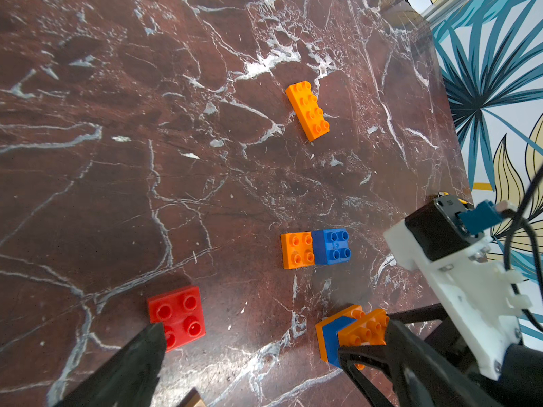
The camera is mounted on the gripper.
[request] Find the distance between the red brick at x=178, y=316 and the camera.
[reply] About 6.0 in
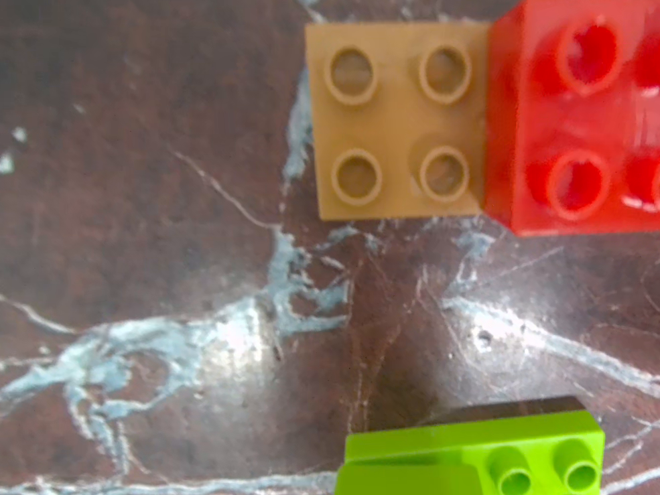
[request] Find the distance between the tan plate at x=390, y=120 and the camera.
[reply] About 3.3 in
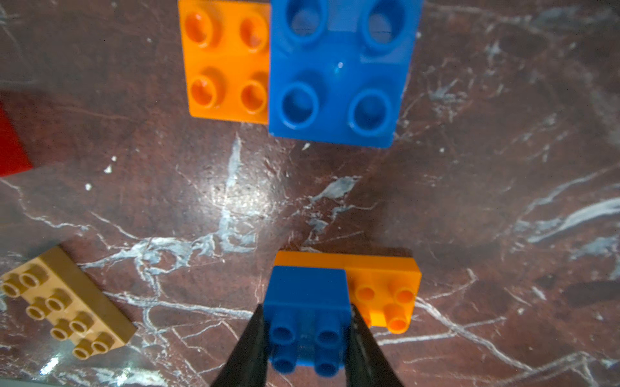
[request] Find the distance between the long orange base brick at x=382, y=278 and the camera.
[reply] About 3.7 in
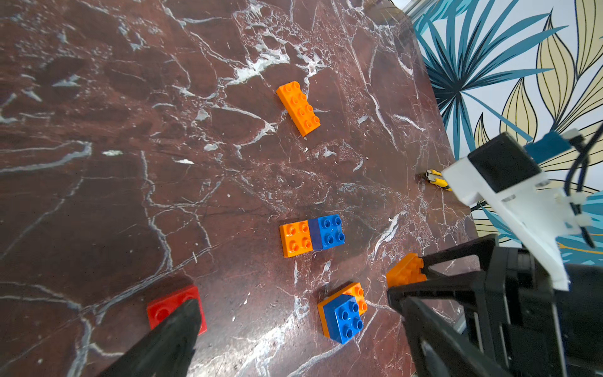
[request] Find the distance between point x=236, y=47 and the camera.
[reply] About 9.9 in
